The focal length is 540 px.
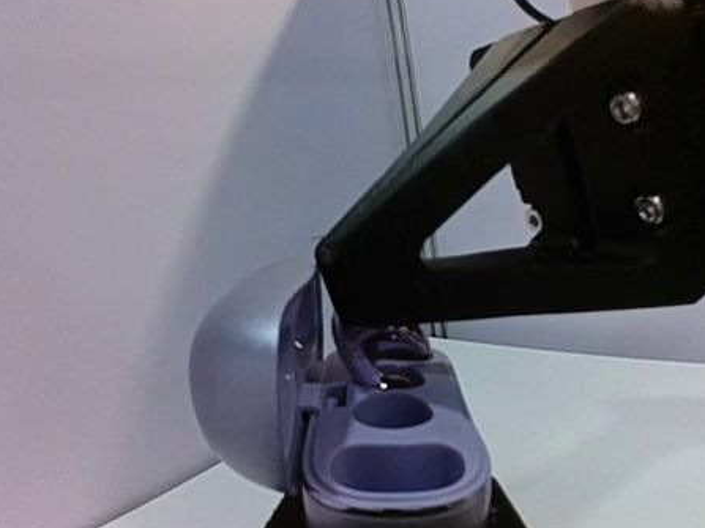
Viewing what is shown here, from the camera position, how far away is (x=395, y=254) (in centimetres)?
9.5

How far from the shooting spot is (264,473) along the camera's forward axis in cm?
8.2

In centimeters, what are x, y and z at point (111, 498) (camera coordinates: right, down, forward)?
(-28.8, 28.1, 55.8)

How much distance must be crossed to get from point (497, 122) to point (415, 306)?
1.44 inches

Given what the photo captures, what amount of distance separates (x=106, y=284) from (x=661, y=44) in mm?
582

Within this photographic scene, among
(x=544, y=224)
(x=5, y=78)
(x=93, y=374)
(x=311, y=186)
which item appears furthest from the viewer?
(x=311, y=186)

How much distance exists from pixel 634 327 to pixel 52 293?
0.82m

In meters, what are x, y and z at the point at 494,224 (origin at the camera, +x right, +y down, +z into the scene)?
(0.233, -0.064, 0.860)

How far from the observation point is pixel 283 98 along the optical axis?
2.427 feet

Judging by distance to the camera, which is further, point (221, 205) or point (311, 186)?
point (311, 186)

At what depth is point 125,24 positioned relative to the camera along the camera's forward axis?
21.39 inches

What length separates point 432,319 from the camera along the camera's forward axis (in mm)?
99

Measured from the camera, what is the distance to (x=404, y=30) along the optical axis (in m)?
0.91

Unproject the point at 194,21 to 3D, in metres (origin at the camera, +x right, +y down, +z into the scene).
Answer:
(-0.205, -0.303, 0.614)

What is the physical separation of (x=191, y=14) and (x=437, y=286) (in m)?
0.64

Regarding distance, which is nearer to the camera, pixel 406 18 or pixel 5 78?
pixel 5 78

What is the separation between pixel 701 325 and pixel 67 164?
0.89m

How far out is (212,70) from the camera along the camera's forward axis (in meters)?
0.64

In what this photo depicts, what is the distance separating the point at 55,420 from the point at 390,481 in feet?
1.85

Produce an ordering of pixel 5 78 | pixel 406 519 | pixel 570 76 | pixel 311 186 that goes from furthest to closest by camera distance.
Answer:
pixel 311 186, pixel 5 78, pixel 570 76, pixel 406 519

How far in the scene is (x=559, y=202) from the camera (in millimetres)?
111

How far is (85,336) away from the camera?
54.0 cm

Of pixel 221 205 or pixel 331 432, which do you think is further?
pixel 221 205
